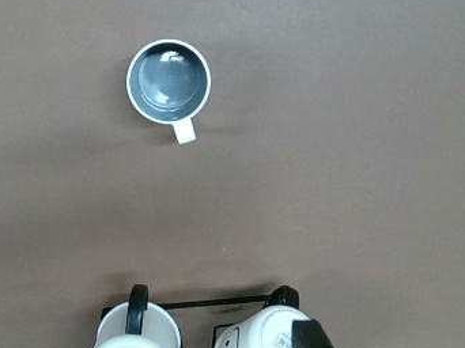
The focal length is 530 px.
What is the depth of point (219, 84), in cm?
61.2
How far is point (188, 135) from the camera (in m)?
0.552
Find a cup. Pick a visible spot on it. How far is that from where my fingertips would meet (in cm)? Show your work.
Where the fingertips would meet: pixel (137, 330), depth ≈ 16.4 cm
Cup: pixel (170, 75), depth ≈ 60.2 cm
Ahead = object depth − fingertip depth = 60.2 − 16.4 = 43.8 cm
Right of the fingertips ≈ 0.9 cm
Down from the fingertips ≈ -13.3 cm
Distance = √(ahead² + right² + down²) = √(43.8² + 0.9² + (-13.3)²) = 45.8 cm
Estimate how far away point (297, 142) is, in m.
0.621
